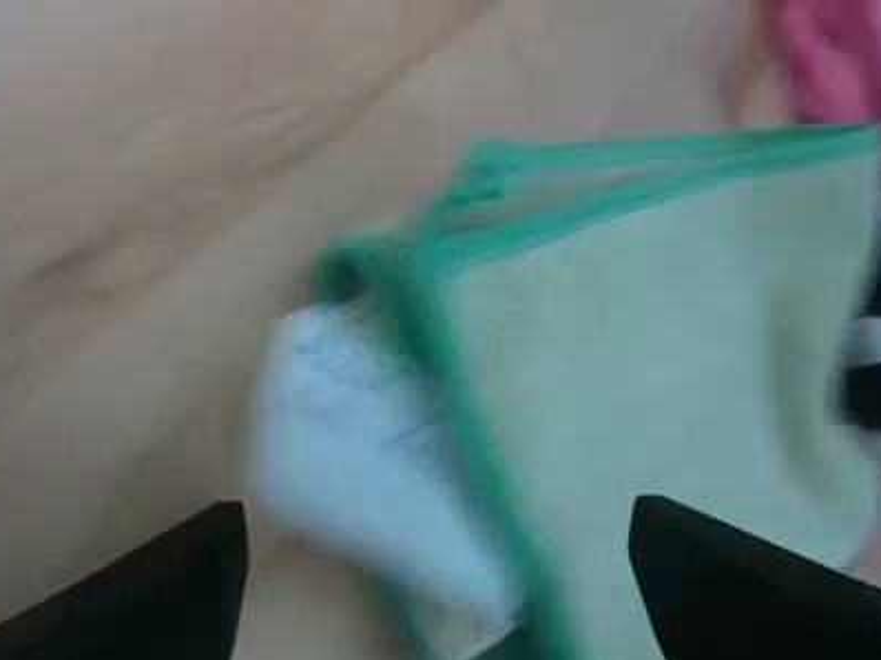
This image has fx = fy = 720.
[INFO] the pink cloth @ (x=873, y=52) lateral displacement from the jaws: 19 centimetres to the right
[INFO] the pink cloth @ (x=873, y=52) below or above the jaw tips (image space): above
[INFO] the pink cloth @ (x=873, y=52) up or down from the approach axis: up
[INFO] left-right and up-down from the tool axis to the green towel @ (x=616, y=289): 4 centimetres to the right / 3 centimetres up
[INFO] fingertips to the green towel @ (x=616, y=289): 7 centimetres
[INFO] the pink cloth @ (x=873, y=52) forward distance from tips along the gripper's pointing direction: 22 centimetres
